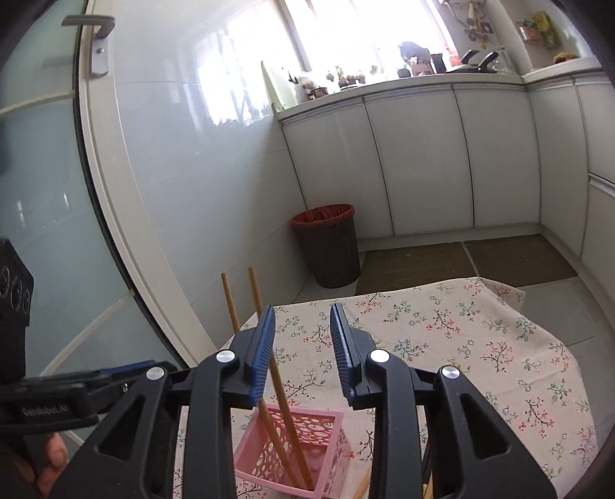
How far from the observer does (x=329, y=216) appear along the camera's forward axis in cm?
105.3

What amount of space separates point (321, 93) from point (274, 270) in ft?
4.034

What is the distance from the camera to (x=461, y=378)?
0.192ft

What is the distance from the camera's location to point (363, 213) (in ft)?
3.486

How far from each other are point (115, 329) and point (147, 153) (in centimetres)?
38.9

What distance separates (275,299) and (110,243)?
646 millimetres

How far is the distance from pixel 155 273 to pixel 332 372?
31.8cm

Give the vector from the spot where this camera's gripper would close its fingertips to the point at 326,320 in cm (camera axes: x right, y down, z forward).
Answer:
(4.1, 7.9, 27.4)

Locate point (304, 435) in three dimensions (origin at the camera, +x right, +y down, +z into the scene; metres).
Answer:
(0.001, 0.186, 0.191)

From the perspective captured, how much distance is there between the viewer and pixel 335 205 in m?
1.038

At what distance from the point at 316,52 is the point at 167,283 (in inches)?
70.91

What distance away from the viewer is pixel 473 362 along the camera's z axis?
0.226m

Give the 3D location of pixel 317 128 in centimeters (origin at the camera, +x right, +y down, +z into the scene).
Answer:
(6.5, -55.8, 94.3)

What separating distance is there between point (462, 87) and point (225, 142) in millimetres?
954

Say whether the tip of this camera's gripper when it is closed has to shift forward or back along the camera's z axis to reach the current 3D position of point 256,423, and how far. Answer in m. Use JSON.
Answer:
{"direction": "forward", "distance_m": 0.032}

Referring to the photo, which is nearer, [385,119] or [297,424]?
[297,424]

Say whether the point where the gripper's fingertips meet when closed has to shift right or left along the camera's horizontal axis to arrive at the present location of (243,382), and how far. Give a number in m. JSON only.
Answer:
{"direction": "left", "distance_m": 0.020}

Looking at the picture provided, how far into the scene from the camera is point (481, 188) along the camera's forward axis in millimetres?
784

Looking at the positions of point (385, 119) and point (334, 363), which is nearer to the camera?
point (334, 363)

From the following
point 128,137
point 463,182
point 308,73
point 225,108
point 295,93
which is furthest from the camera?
point 308,73

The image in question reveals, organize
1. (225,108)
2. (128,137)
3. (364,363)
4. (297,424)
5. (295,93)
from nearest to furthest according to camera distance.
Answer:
(364,363), (297,424), (128,137), (225,108), (295,93)

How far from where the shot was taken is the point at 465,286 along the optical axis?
342mm

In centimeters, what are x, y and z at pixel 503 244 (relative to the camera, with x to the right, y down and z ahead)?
(92.2, -4.7, 79.9)

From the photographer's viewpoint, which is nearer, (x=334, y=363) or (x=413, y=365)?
(x=413, y=365)

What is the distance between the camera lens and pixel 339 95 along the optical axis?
82.6 centimetres

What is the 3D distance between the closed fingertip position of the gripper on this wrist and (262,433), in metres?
0.131

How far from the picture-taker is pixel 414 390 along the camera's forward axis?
0.061 m
